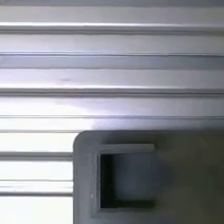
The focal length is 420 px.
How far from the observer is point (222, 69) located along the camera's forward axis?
0.263 m

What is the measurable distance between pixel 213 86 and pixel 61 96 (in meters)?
0.096

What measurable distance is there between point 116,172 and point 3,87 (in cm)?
8.9

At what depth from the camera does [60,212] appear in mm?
257

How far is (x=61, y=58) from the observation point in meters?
0.268

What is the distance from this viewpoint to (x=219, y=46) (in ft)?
0.867

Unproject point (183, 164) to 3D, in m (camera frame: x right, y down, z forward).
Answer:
(0.043, 0.032, 0.251)

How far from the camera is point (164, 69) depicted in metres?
0.265

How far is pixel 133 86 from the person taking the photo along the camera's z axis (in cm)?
26.4

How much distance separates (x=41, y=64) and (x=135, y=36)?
0.203 feet

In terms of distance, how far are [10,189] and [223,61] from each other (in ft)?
0.513

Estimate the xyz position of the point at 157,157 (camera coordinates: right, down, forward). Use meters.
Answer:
(0.028, 0.028, 0.252)

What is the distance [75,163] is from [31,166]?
0.029 m

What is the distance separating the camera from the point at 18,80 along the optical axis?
26.7 centimetres

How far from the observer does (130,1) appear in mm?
270

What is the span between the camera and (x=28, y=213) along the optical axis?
0.848 ft

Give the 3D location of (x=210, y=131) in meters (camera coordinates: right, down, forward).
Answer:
(0.061, 0.012, 0.253)

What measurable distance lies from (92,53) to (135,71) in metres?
0.030
